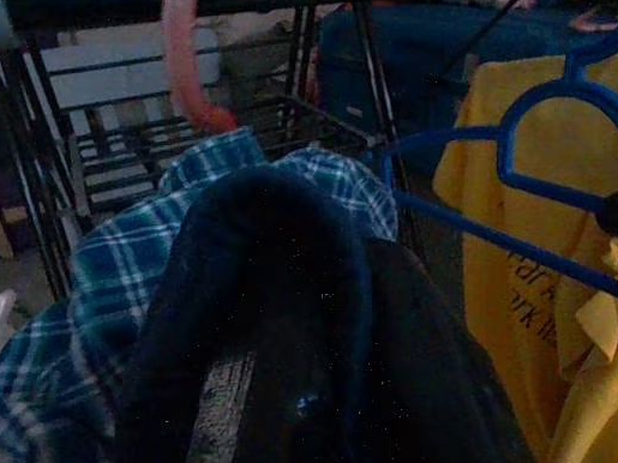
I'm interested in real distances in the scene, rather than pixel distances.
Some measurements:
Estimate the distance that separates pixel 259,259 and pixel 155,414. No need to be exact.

0.03m

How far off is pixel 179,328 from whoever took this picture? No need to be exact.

0.07m

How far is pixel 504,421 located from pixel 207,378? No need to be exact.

0.04m

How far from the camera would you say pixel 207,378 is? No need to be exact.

0.06m

